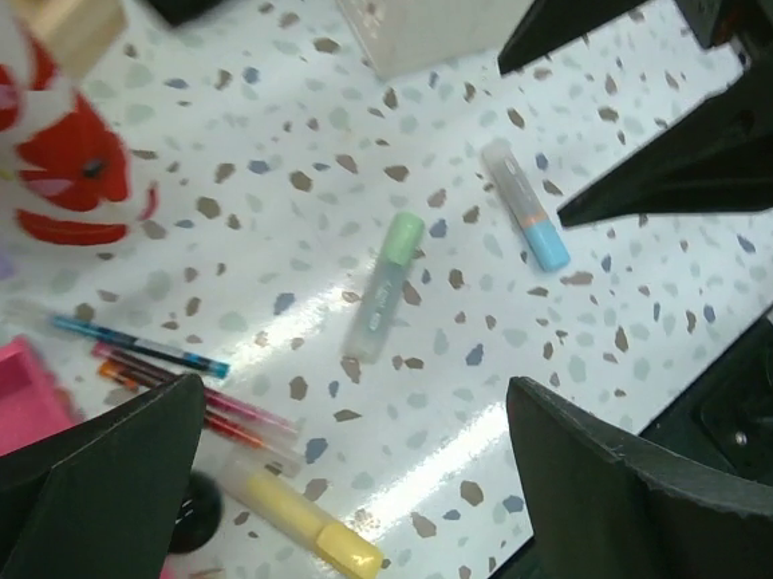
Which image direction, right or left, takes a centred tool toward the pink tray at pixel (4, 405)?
left

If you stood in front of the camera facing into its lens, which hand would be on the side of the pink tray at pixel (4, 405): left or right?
right

